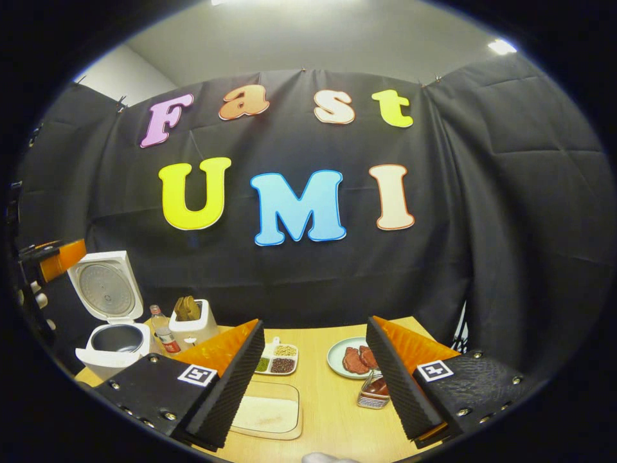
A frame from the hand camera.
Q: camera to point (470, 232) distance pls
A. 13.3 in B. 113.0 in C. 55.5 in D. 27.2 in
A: D
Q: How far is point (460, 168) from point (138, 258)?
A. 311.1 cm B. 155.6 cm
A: B
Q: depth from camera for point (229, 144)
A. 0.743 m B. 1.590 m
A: A
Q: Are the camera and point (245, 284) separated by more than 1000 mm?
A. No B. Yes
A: A
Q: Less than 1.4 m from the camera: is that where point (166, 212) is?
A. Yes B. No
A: A
